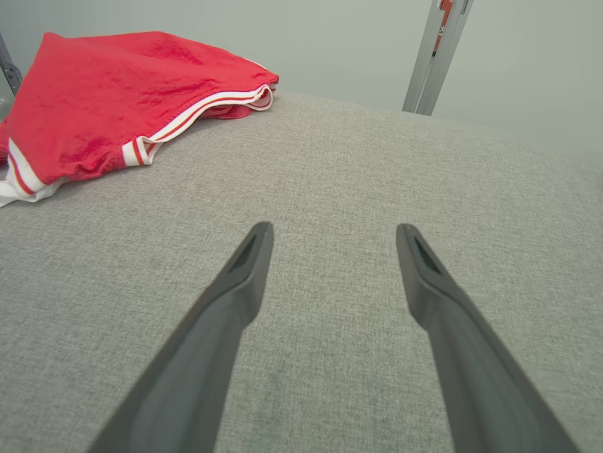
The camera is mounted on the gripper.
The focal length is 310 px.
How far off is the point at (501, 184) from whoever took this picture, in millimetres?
~274 millimetres
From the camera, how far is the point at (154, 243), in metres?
~0.206 metres
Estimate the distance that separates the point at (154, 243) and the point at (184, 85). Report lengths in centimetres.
~18.7 centimetres
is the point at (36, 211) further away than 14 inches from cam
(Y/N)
N
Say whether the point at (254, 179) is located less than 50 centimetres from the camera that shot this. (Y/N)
Y
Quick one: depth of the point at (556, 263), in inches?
~8.2 inches
